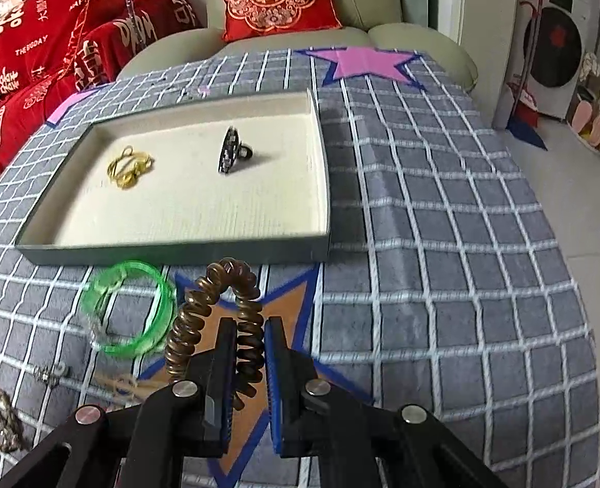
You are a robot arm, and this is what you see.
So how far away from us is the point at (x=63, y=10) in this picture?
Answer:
The point at (x=63, y=10) sits about 94.4 cm away.
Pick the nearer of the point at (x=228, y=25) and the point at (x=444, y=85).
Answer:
Should be the point at (x=444, y=85).
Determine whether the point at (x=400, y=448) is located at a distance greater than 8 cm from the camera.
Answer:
nope
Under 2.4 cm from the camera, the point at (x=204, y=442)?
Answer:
nope
